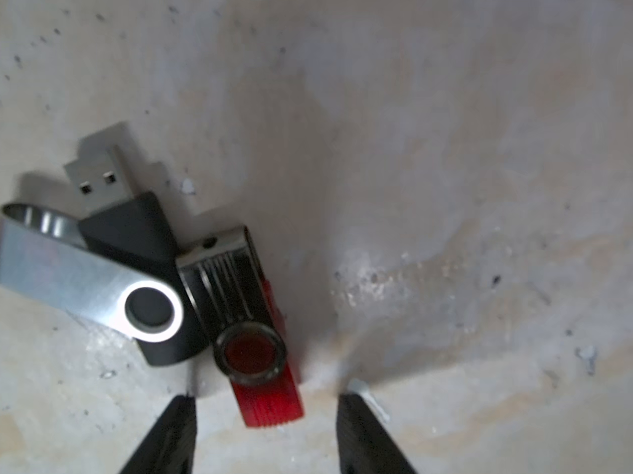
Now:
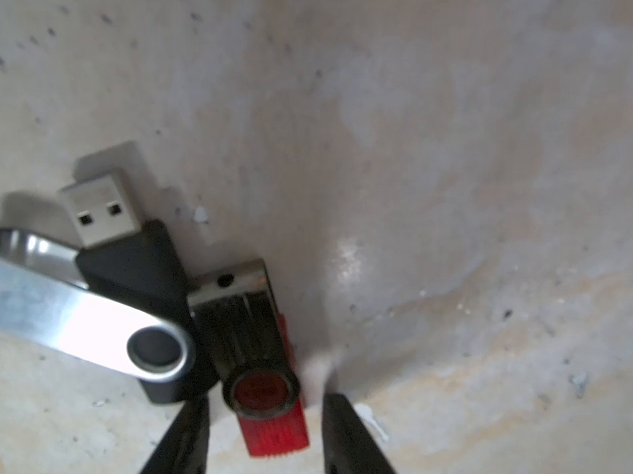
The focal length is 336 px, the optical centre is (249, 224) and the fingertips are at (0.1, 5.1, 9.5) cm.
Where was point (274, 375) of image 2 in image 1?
[261, 336]
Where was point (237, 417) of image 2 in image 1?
[230, 382]
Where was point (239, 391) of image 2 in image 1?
[229, 352]
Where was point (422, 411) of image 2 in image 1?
[422, 388]
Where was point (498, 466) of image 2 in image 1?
[513, 454]
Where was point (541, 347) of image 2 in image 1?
[538, 317]
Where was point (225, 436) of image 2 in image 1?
[224, 412]
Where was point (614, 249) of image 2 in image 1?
[600, 208]
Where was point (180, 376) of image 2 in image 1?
[173, 336]
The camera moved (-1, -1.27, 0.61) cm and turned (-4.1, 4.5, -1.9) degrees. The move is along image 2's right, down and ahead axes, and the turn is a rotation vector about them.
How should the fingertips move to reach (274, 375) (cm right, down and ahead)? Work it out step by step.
Match in image 1: (261, 336)
Lens distortion: small
With the camera's turn undone = (261, 336) rotated by (4.1, -4.5, 1.9) degrees = (231, 310)
Shift in y = 310 - 375 = -65 px
Pixels from centre = 310 - 224 = 86 px
Depth = (focal length * move down - pixels from centre * move ahead) / shift = (336 * (-1.27) - 86 * 0.61) / (-65) = (-426.72 - 52.46) / (-65) = -479.18 / (-65) = 7.4 cm
Right of the camera ≈ 0.6 cm
Down from the camera ≈ 3.1 cm
From the fingertips = (right, down, depth) - fingertips = (0.6, 3.1, 7.4) - (0.1, 5.1, 9.5) = (0.5, -2.0, -2.1) cm
Between the fingers? no
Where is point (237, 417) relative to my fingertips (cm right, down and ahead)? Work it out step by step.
Match in image 1: (230, 382)
Lens distortion: small
With the camera's turn undone = (230, 382) rotated by (4.1, -4.5, 1.9) degrees = (200, 354)
Shift in y = 354 - 417 = -63 px
Pixels from centre = 354 - 224 = 130 px
Depth = (focal length * move down - pixels from centre * move ahead) / shift = (336 * (-1.27) - 130 * 0.61) / (-63) = (-426.72 - 79.3) / (-63) = -506.02 / (-63) = 8.0 cm
Right of the camera ≈ -0.3 cm
Down from the camera ≈ 4.3 cm
From the fingertips = (right, down, depth) - fingertips = (-0.3, 4.3, 8.0) - (0.1, 5.1, 9.5) = (-0.4, -0.8, -1.5) cm
Between the fingers? maybe
